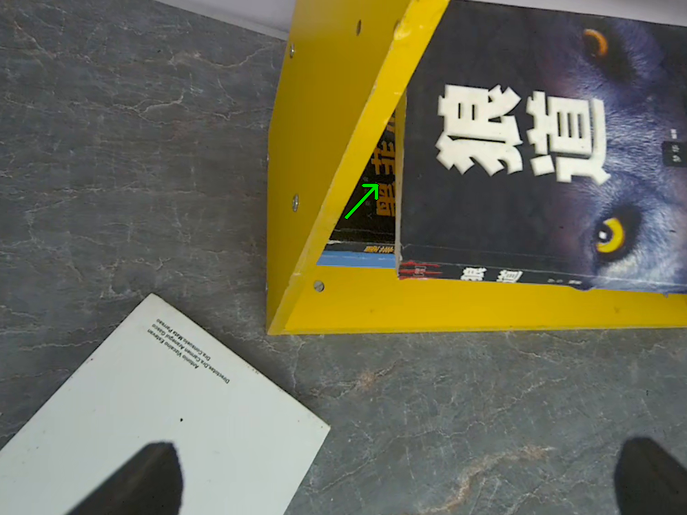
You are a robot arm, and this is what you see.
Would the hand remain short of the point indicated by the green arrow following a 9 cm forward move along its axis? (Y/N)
Y
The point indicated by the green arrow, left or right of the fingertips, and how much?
Left: 0.5 cm
